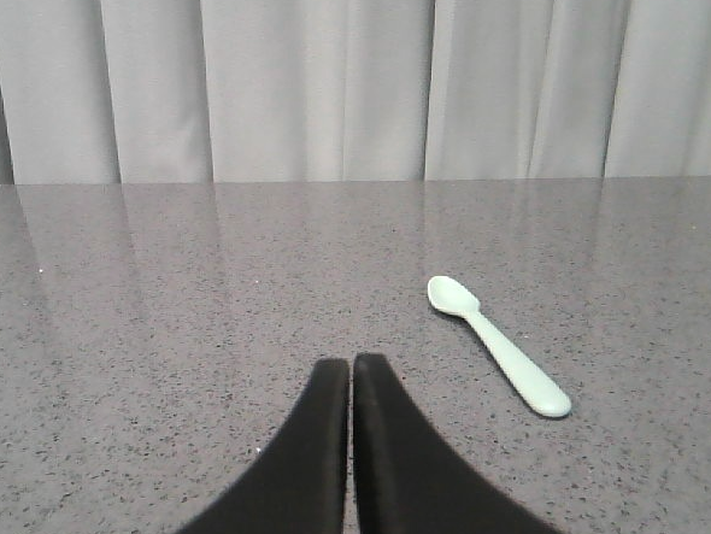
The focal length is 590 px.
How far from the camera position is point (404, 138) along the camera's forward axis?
754mm

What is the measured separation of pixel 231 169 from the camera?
2.501ft

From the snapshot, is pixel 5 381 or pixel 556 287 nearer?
pixel 5 381

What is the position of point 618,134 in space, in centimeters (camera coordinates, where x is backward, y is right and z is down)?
(-75.0, 32.5, -16.4)

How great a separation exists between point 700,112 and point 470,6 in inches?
12.71

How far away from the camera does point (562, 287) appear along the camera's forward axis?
18.21 inches

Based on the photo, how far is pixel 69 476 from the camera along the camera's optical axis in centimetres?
27.8

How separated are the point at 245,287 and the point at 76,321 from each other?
0.120 meters

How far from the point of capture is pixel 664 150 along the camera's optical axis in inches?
29.72

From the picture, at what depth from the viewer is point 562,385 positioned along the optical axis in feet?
1.125

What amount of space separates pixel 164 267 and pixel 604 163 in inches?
22.10

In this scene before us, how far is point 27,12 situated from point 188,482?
640 millimetres

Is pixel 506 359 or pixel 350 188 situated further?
pixel 350 188

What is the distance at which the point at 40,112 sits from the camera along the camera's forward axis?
2.396 feet

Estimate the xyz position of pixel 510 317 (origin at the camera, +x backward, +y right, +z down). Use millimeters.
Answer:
(-418, 106, 35)

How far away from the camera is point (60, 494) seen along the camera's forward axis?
26.8 cm

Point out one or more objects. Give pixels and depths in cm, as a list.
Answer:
- mint-green spoon (498, 342): 36.7 cm

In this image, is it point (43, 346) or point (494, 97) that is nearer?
point (43, 346)
